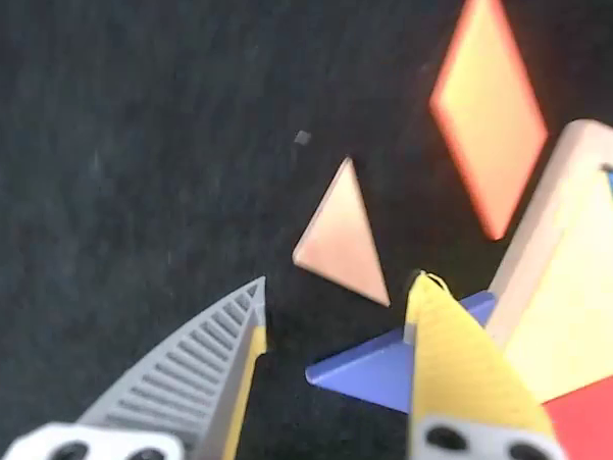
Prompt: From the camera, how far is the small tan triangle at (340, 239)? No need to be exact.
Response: About 15 centimeters.

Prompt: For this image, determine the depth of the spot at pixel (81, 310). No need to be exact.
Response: About 15 centimeters.

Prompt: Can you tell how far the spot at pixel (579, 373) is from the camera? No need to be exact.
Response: About 16 centimeters.

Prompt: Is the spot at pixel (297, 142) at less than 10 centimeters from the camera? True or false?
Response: False.

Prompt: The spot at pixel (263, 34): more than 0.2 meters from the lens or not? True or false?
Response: False.

